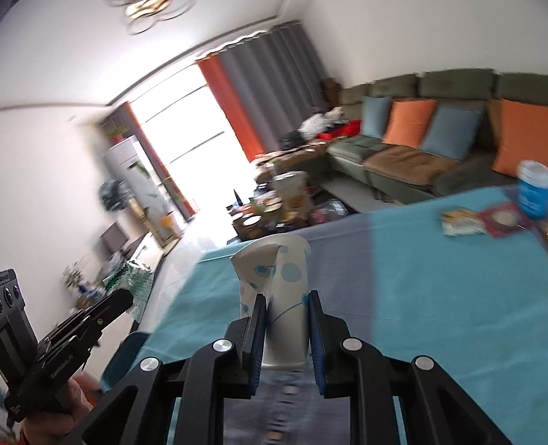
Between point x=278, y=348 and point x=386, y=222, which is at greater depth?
Depth comparison of point x=278, y=348 and point x=386, y=222: the farther is point x=386, y=222.

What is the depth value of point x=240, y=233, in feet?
The range from the camera to point x=240, y=233 is 4.3 ft.

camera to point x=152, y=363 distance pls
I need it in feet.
Seen from the camera, point x=152, y=363 lies at a depth of 0.2 ft.

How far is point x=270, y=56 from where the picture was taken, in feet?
Point x=270, y=56 has a depth from the camera of 10.7 ft.

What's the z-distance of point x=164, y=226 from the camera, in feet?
Point x=164, y=226 is at a depth of 11.1 ft.

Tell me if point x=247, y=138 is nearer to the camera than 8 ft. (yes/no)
no

